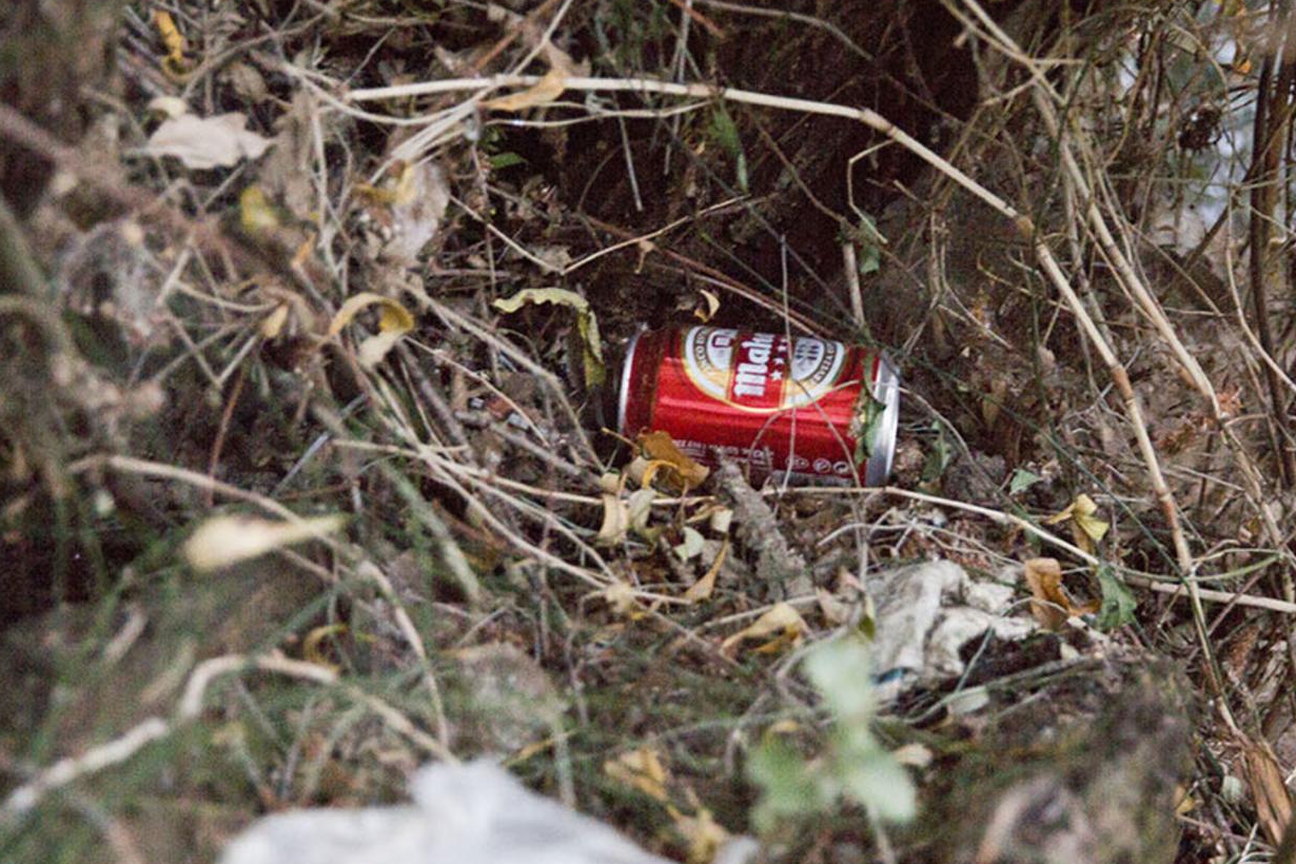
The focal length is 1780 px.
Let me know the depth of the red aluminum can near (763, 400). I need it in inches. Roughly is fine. About 30 in.
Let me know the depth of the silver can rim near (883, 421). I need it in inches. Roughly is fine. About 30 in.
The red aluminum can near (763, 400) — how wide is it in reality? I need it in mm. That'd be about 63 mm.
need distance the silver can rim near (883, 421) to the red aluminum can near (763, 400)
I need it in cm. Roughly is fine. approx 5 cm
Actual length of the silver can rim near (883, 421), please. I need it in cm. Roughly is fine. I make the silver can rim near (883, 421) about 6 cm.
